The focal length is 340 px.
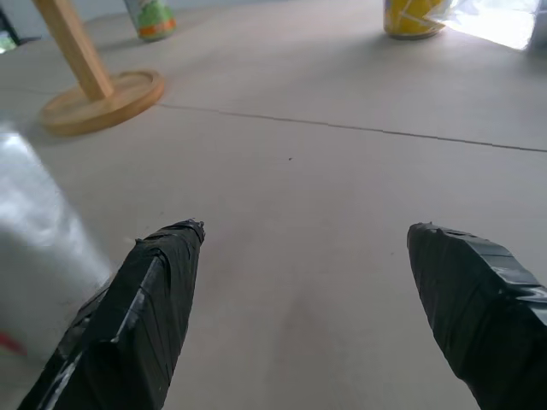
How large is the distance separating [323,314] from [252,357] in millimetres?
31

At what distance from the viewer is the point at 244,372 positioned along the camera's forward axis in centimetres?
11.8

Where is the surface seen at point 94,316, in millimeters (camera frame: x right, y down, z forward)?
(-30, 19, 58)

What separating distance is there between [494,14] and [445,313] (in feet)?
1.18

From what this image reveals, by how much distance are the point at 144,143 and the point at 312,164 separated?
0.14 metres

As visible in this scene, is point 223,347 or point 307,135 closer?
point 223,347

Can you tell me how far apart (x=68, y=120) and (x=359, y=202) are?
10.92 inches

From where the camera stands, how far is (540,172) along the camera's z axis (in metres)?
0.17

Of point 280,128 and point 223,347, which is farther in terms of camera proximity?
point 280,128

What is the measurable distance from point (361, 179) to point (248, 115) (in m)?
0.12

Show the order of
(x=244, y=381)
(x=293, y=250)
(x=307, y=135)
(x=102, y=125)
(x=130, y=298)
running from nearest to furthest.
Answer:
(x=130, y=298)
(x=244, y=381)
(x=293, y=250)
(x=307, y=135)
(x=102, y=125)

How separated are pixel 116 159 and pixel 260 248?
16.0 centimetres

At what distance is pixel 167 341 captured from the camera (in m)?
0.07

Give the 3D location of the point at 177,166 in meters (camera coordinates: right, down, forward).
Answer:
(-0.063, -0.026, 0.233)

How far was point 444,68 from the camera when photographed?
27.3cm

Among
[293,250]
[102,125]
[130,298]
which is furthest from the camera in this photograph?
[102,125]

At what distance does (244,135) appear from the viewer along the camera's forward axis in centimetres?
24.9

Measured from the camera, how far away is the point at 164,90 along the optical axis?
352 mm

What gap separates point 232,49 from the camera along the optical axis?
0.41 metres

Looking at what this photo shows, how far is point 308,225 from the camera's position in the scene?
0.552ft

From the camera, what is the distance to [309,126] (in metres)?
0.24

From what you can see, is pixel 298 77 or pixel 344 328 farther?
pixel 298 77

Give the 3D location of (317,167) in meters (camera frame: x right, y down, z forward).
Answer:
(0.029, -0.022, 0.204)
